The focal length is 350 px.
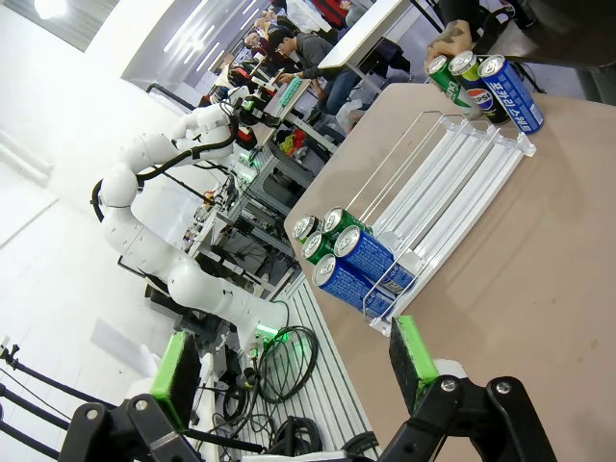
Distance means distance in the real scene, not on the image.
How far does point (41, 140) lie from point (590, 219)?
4802 mm

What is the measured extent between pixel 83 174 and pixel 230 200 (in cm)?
236.3

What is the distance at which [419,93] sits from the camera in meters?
0.847

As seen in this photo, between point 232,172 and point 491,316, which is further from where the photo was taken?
point 232,172

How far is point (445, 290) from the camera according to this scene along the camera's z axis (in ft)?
1.570

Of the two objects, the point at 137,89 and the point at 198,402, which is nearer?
the point at 198,402

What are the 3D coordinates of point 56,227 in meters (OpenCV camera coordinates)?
(-2.857, -0.139, 3.253)

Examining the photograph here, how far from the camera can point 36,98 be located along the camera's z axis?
9.935ft

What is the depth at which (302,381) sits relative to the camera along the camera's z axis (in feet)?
2.821

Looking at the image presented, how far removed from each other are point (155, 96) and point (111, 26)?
1085mm

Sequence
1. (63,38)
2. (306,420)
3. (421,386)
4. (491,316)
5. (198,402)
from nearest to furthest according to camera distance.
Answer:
(421,386)
(491,316)
(306,420)
(198,402)
(63,38)

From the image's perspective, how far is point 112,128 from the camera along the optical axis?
356.4 centimetres

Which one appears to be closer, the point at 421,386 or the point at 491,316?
the point at 421,386

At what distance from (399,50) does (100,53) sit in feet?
10.790

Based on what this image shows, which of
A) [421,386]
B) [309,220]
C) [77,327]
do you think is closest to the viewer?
[421,386]

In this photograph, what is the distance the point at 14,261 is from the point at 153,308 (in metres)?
1.643

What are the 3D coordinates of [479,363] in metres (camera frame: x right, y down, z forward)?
(0.207, 0.149, 0.370)

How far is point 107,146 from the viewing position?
363.1 centimetres

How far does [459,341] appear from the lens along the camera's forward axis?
0.413 meters

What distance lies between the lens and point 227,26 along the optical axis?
4.788 meters

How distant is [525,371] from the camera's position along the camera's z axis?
31.5 cm

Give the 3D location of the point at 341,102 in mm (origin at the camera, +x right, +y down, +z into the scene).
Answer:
(292, -1213, 2925)

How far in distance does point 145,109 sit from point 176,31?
46.36 inches
